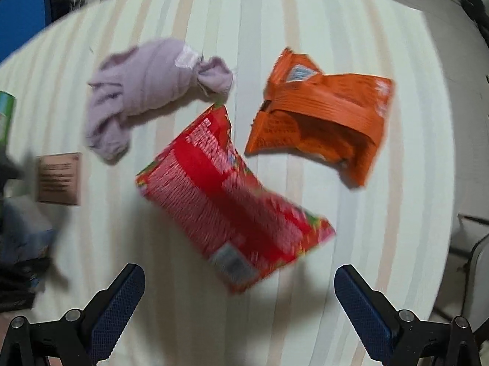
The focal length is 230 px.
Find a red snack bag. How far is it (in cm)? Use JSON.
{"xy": [226, 201], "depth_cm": 13.0}
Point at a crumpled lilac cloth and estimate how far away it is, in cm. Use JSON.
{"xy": [144, 90], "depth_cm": 11.7}
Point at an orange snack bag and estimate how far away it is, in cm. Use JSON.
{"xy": [323, 116], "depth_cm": 11.2}
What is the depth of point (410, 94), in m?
0.135
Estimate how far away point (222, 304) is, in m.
0.159
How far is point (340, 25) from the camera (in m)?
0.135
